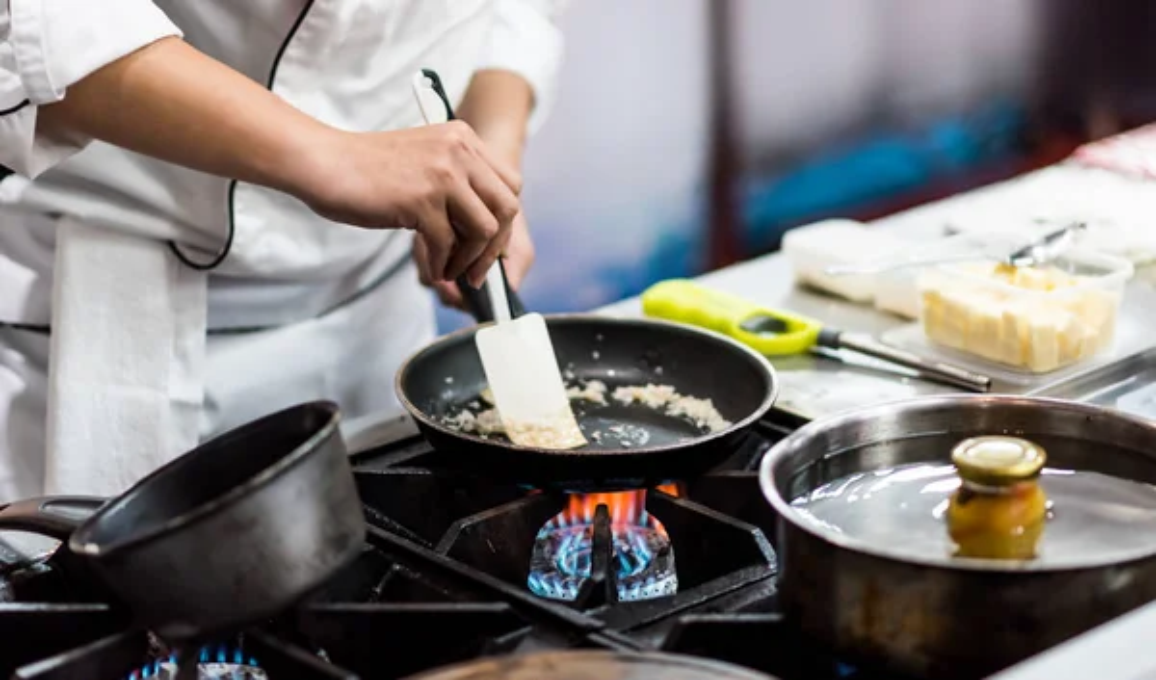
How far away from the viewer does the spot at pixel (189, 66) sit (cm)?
143 centimeters.
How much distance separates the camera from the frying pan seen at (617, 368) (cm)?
167 centimeters.
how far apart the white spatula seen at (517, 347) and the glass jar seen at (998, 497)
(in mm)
420 millimeters.
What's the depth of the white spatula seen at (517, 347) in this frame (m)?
1.53 meters.
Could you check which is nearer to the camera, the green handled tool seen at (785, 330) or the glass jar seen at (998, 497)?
The glass jar.
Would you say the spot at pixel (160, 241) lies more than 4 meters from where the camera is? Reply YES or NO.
NO.
